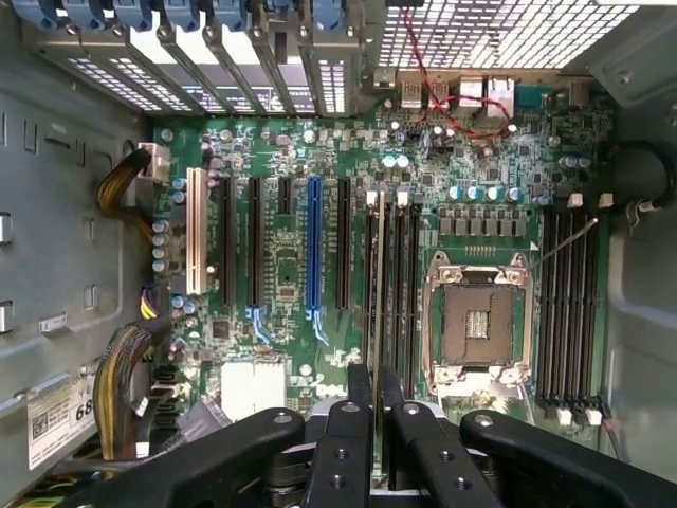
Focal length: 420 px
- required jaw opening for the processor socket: 7.7 centimeters.
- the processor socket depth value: 29.2 centimeters.
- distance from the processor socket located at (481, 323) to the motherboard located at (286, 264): 14.3 centimeters.
